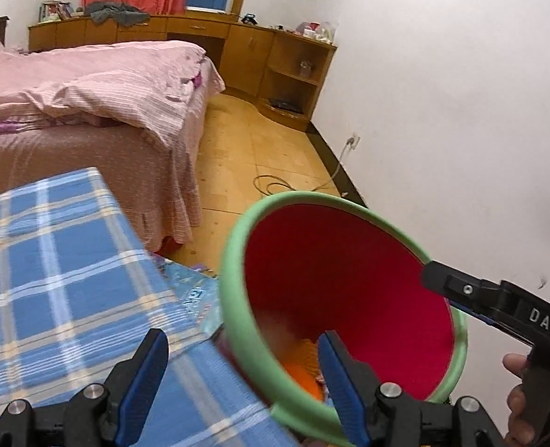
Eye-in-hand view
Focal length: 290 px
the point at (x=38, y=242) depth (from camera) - 19.1 cm
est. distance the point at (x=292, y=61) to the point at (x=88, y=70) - 185.0 cm
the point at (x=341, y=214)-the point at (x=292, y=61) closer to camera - the point at (x=341, y=214)
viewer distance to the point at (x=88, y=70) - 85.9 cm
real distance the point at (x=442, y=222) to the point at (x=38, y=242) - 106.4 cm
